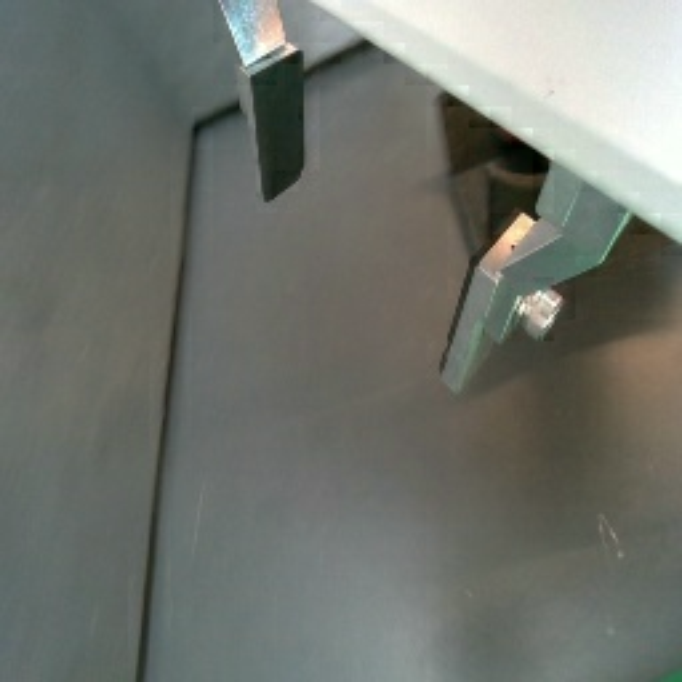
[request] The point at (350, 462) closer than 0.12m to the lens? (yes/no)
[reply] no
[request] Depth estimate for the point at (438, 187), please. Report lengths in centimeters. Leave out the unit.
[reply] 28.4
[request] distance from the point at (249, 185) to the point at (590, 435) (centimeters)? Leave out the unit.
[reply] 27.6
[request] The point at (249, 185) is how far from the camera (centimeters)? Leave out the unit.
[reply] 34.5
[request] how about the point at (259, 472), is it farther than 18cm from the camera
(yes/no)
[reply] yes
